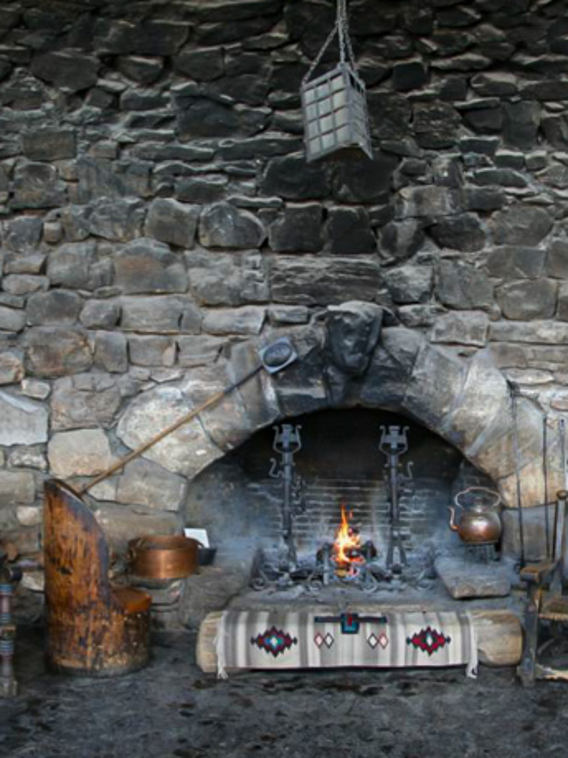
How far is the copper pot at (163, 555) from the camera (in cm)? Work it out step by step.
Opposite edges: (127, 559), (199, 556)
Real span: about 33.4 cm
Span in the image = sqrt((199 - 127)^2 + (559 - 556)^2) = 72 px
Focal length: about 1120 px
Depth = focal length * real span / span in the image = 1120 * 33.4 / 72 = 519.6 cm
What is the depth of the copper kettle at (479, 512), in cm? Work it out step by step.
Opposite edges: (476, 486), (476, 545)
Real span: about 28.5 cm
Span in the image = 545 - 486 = 59 px
Depth = focal length * real span / span in the image = 1120 * 28.5 / 59 = 541.0 cm
